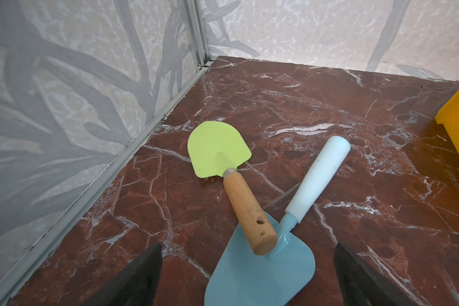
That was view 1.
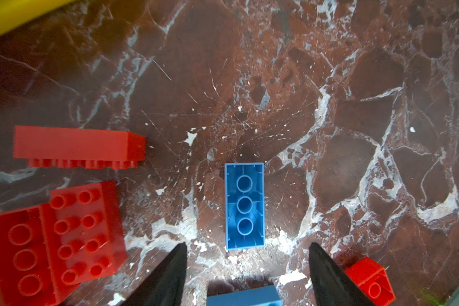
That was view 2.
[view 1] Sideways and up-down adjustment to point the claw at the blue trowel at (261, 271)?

In the wrist camera view, aligning the jaws with the blue trowel at (261, 271) takes a move of 11 mm to the right and 50 mm down.

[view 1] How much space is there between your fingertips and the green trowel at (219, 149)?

The straight-line distance between the gripper tips and the green trowel at (219, 149) is 147 mm.

